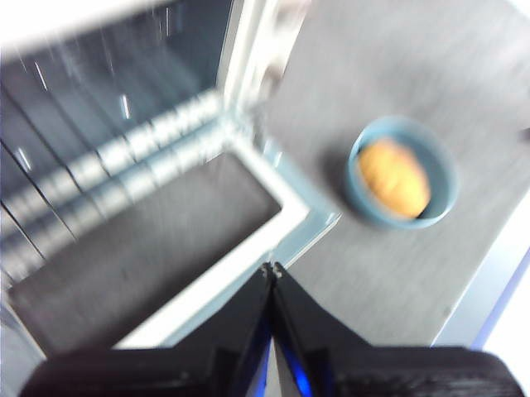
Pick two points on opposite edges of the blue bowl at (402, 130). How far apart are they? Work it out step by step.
True size ≈ 12.1 cm
Opposite edges: (350, 157), (456, 192)
Apparent size = √((456 - 350)² + (192 - 157)²) = 112 px
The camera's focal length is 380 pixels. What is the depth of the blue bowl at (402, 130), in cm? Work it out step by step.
Depth = focal length × true size / apparent size = 380 × 12.1 / 112 = 41.1 cm
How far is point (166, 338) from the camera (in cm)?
28.8
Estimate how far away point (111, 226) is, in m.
0.354
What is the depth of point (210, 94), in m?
0.358
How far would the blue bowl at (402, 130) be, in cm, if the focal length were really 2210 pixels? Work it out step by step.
Depth = focal length × true size / apparent size = 2210 × 12.1 / 112 = 238.8 cm
